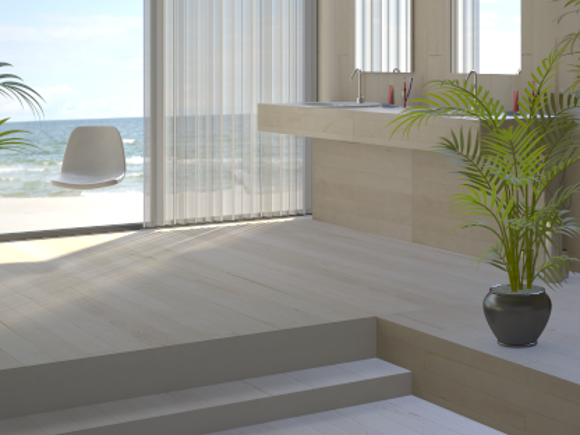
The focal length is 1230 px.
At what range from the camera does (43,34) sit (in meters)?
17.6

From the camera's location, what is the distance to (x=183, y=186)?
7.88m

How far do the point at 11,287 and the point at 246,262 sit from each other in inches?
47.1

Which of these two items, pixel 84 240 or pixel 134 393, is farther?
pixel 84 240

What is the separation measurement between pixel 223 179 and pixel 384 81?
1236mm

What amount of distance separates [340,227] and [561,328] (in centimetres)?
305

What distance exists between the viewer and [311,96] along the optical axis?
823cm

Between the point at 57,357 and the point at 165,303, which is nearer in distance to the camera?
the point at 57,357

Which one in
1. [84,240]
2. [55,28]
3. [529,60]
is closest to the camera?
[529,60]

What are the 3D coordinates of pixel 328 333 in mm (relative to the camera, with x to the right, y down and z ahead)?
(160, 467, 5128)

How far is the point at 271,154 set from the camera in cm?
811

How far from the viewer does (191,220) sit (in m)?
7.95

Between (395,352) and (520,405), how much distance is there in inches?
32.5

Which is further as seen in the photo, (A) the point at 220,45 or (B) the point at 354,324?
(A) the point at 220,45

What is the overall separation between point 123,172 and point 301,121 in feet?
3.51

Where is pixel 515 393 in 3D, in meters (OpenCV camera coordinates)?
(0.80, 0.62, 4.41)

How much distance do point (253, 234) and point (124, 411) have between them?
310 cm

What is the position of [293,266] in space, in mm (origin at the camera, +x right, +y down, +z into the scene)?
(22, 249, 6464)

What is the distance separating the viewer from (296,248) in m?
7.05

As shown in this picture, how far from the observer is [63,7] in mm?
17572

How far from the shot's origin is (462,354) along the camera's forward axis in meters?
4.69

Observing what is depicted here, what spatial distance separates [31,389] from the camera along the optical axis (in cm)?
459

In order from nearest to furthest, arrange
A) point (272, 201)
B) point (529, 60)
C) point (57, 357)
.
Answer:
point (57, 357), point (529, 60), point (272, 201)
